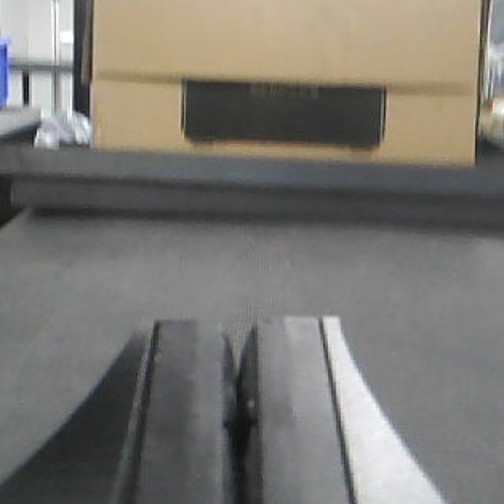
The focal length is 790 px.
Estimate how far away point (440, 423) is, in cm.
49.5
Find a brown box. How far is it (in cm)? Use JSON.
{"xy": [282, 37], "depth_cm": 94.0}
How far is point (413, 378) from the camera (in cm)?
55.2
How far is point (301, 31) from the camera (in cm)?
93.8
